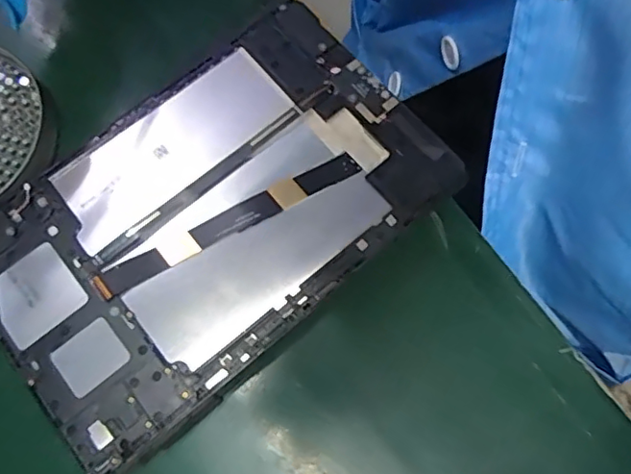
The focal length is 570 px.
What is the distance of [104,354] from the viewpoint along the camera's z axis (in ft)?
0.941

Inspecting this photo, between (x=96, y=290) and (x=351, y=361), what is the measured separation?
139mm

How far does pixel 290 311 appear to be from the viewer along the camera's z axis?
28.7 centimetres

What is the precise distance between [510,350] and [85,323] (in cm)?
22.2

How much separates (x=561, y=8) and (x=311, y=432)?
232mm

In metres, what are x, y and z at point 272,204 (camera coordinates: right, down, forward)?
(-0.023, -0.017, 0.303)

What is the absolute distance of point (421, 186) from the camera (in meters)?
0.301

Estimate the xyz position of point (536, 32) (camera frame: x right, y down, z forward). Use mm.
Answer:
(98, -90, 255)

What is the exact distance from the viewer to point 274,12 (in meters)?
0.342

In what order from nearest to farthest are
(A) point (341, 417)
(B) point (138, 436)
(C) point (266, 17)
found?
(B) point (138, 436) → (A) point (341, 417) → (C) point (266, 17)

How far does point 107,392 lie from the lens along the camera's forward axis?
27.5 cm

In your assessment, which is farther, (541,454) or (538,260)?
(538,260)

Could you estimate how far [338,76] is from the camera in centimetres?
32.4

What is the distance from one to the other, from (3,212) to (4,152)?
0.049 meters

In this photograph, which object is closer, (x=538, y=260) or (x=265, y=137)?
(x=265, y=137)

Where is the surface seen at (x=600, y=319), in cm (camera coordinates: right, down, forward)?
(17.9, 5.2, 36.0)

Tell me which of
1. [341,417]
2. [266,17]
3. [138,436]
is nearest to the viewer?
[138,436]

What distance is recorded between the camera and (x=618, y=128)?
242mm

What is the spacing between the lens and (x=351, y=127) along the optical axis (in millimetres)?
317

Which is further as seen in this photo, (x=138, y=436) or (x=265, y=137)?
(x=265, y=137)

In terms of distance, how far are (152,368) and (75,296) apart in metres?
0.057

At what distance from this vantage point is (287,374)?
0.999 ft
